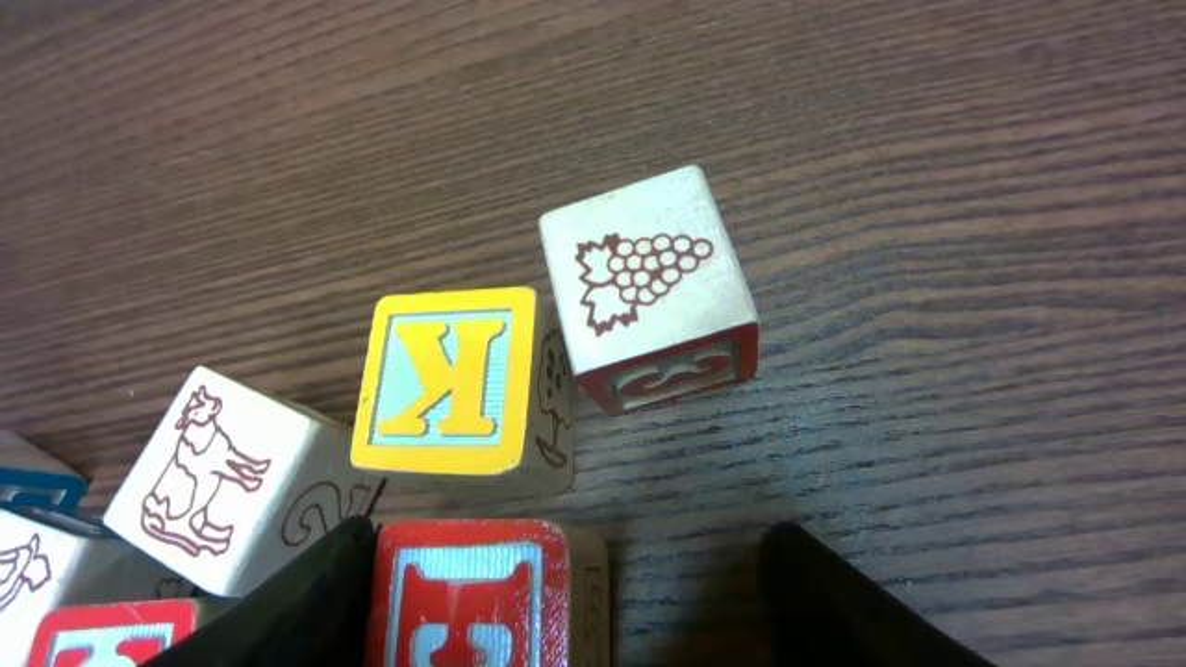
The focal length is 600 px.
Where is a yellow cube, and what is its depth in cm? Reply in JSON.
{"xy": [467, 395], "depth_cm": 9.5}
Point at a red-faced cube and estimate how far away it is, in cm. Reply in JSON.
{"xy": [656, 308], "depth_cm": 9.4}
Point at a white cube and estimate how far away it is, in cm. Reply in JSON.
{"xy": [245, 484], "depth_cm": 9.8}
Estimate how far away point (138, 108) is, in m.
0.189
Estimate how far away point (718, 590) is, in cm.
10.4
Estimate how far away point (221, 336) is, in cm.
14.8
